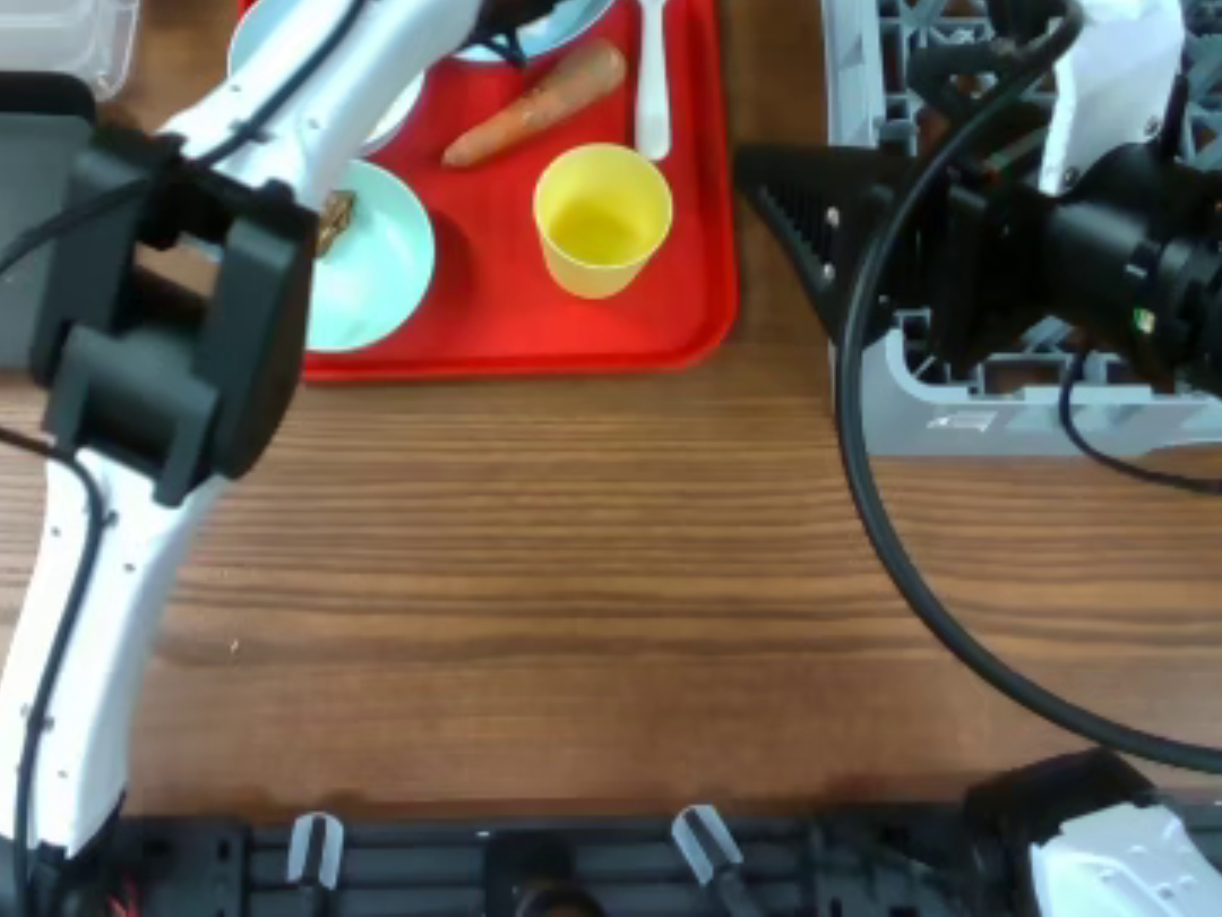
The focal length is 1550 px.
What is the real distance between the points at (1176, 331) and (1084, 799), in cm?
33.9
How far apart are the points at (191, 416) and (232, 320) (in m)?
0.046
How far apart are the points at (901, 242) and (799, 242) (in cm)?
4.9
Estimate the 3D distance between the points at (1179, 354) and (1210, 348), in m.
0.022
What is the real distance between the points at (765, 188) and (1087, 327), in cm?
11.1
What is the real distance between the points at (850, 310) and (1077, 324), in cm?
6.6
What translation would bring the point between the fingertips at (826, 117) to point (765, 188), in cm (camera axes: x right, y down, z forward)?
-2.7, 2.7, -2.9
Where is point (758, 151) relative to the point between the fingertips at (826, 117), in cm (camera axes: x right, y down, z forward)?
-3.1, 1.6, -3.8
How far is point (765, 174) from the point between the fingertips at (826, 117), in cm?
5.4
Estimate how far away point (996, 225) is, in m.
0.449
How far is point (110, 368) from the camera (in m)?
0.589
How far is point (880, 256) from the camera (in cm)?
45.5
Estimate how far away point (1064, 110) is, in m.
0.521
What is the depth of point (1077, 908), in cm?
64.6
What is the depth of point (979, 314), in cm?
46.6
